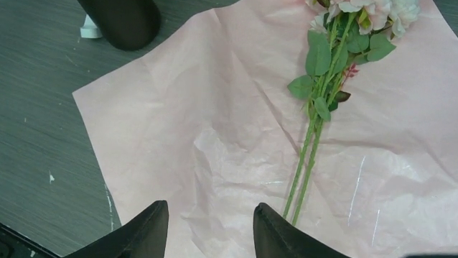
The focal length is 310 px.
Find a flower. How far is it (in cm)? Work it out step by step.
Position in the image: (405, 11)
Opposite edges: (389, 16), (418, 16)
Size in pixels = 418 - 389 = 29 px
Actual size ≈ 3.4 cm
Distance = focal length * actual size / size in pixels = 310 * 3.4 / 29 = 36.3 cm
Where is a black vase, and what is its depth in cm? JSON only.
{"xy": [123, 14], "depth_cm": 43.7}
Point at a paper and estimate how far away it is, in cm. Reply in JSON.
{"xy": [194, 117], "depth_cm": 45.8}
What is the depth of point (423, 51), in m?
0.420
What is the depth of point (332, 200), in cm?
40.5
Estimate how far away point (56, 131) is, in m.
0.512
